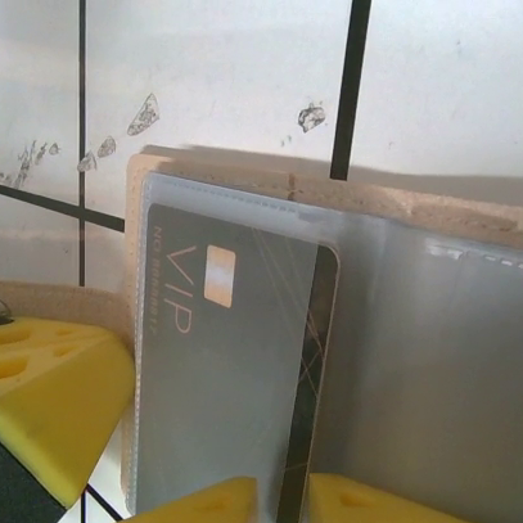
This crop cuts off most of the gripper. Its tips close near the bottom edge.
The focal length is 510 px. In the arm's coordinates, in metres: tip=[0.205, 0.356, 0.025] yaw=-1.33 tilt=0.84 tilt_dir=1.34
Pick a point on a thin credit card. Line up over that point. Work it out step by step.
Thin credit card: at (238, 296)
Going straight down, the gripper lands at: (296, 495)
Error right in the picture ~ -0.014 m
Error up in the picture ~ 0.036 m
Picture right, in the arm's axes = (cos(yaw), sin(yaw)) = (cos(-1.33), sin(-1.33)) = (0.238, -0.971)
Picture up, in the arm's axes = (-sin(yaw), cos(yaw)) = (0.971, 0.238)
Move = error right * picture right + error up * picture up = -0.014 * (0.238, -0.971) + 0.036 * (0.971, 0.238) = (0.032, 0.022) m
New position = tip + move = (0.205, 0.356) + (0.032, 0.022) = (0.237, 0.378) m
Length of the move = sqrt(0.032**2 + 0.022**2) = 0.039 m
Lined up to begin with (within 0.02 m)? 0.039 >= 0.02, so no
